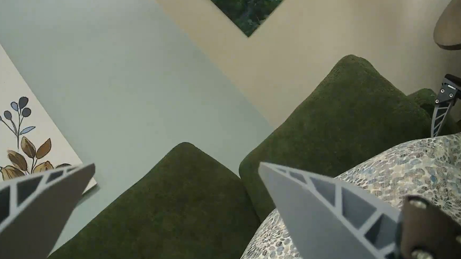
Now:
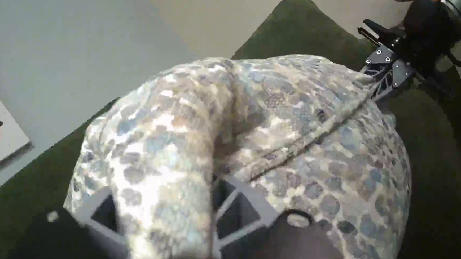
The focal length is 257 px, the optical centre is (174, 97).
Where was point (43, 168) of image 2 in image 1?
[121, 215]
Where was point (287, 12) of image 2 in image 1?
[347, 74]
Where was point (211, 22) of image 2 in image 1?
[257, 63]
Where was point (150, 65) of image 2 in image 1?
[200, 106]
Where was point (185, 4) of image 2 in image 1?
[231, 46]
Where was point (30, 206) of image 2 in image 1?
[113, 251]
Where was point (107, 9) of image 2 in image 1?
[158, 55]
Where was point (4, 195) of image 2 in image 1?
[88, 240]
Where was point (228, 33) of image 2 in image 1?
[274, 72]
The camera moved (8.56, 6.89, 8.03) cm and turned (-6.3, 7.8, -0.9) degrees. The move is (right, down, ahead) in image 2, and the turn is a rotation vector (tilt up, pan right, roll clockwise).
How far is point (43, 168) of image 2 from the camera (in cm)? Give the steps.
Match in image 1: (121, 215)
Lens distortion: too large to triangulate
Estimated depth ≈ 63.5 cm
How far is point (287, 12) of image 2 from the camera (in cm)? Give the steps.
Match in image 1: (347, 74)
Lens distortion: too large to triangulate
Estimated depth ≈ 53.5 cm
